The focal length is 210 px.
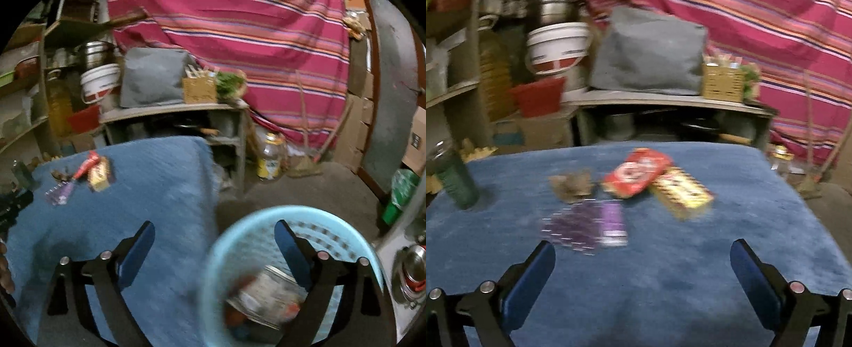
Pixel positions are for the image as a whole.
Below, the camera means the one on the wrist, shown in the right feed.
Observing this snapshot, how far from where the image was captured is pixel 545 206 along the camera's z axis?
0.300m

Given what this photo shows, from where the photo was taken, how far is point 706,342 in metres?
0.134

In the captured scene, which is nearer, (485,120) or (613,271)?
(613,271)

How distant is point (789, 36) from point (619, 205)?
4.286 feet

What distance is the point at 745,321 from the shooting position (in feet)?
0.476

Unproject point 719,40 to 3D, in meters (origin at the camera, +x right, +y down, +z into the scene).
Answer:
(0.404, -0.684, 0.890)

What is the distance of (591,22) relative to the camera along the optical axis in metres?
0.911

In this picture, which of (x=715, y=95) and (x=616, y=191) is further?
(x=715, y=95)

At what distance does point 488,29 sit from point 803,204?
48.02 inches

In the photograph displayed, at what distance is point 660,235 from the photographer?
0.251m

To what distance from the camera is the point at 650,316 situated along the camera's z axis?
16.2 cm

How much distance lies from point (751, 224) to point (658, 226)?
0.125 meters

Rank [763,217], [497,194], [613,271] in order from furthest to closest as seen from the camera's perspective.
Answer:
[497,194] → [763,217] → [613,271]

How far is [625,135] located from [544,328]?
2.656 feet

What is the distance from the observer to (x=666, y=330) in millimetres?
148

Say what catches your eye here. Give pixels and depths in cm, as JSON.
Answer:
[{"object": "red wrapper", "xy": [638, 173], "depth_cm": 32.5}, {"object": "green bottle", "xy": [457, 180], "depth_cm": 24.2}, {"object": "blue cloth table", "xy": [676, 274], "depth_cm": 20.2}, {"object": "purple wrapper", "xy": [589, 227], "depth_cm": 25.8}, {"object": "white bucket", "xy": [558, 47], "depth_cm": 76.6}, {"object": "brown crumpled scrap", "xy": [572, 185], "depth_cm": 28.7}]

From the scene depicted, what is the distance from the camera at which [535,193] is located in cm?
32.5

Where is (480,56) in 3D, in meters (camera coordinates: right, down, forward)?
(-0.627, -0.470, 0.581)
